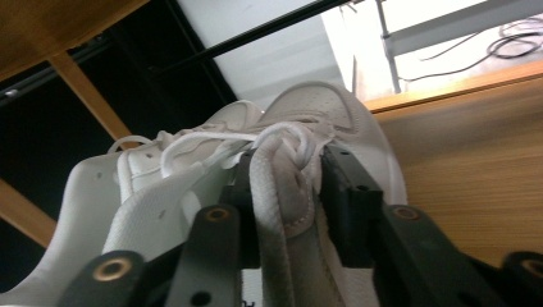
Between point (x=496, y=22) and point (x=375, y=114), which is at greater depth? Point (x=496, y=22) is further away.
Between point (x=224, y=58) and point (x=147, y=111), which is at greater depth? Point (x=224, y=58) is further away.
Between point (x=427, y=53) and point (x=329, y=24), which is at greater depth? Point (x=427, y=53) is further away.
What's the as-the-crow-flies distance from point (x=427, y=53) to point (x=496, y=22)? 54 centimeters
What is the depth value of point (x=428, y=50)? Depth: 190 centimeters.
